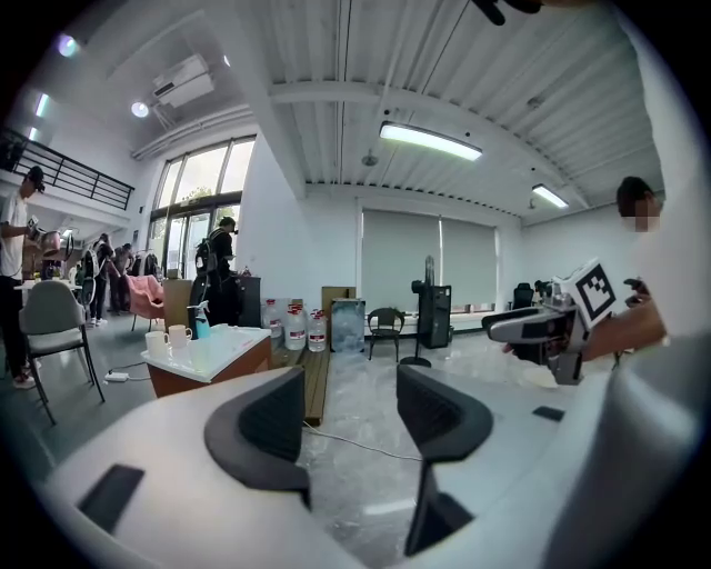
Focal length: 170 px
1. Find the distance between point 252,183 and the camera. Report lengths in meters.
2.794 meters.
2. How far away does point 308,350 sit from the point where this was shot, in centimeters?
227.0 centimeters.
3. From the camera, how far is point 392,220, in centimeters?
320.8 centimeters.
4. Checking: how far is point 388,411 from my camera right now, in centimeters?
122.2 centimeters.
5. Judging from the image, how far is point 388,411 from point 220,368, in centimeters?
133.1 centimeters.
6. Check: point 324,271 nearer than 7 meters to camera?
Yes.
